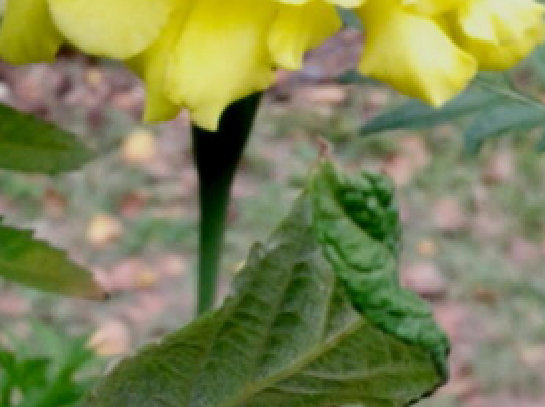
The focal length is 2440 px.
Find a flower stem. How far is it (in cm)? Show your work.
Position in the image: (217, 187)
Endpoints: (199, 314), (236, 102)
Size in pixels = sqrt((236 - 199)^2 + (314 - 102)^2) = 215 px
Physical size: about 2.9 cm
Depth = focal length * physical size / size in pixels = 2440 * 2.9 / 215 = 32.9 cm
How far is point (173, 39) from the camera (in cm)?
30.2
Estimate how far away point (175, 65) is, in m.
0.30
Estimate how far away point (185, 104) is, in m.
0.30
